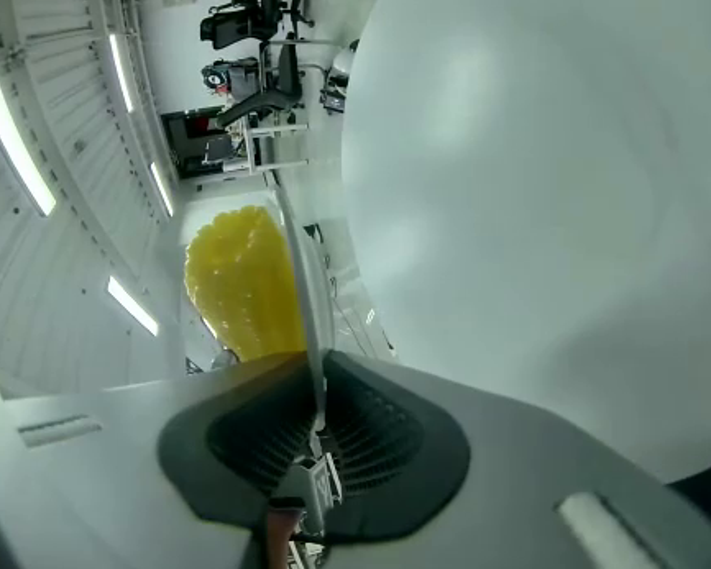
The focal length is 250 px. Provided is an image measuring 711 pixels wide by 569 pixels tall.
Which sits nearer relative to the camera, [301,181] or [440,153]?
[440,153]

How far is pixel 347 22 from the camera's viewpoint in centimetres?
107.2

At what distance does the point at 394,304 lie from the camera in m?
0.333

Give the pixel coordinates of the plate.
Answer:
(306, 294)

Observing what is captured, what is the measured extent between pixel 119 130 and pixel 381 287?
4.731m

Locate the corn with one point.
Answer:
(242, 284)

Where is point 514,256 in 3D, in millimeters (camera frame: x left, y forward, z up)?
(-110, 158, 16)

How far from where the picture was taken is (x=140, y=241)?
10.187ft

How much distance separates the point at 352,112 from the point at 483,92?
20.1 cm

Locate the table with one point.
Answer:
[583, 179]

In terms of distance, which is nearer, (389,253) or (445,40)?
(445,40)

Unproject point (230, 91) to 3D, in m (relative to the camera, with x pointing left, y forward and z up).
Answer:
(1.387, 2.037, 2.155)

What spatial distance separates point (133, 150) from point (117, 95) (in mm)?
940

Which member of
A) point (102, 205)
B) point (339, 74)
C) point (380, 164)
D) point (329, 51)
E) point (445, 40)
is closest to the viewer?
point (445, 40)

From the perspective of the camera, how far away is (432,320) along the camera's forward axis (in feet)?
0.877

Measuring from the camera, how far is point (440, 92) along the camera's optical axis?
0.515 feet

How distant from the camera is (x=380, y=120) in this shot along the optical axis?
23.7 cm

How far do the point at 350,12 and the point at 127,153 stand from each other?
13.317ft

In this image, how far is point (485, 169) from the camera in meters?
0.155

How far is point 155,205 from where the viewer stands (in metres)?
3.619
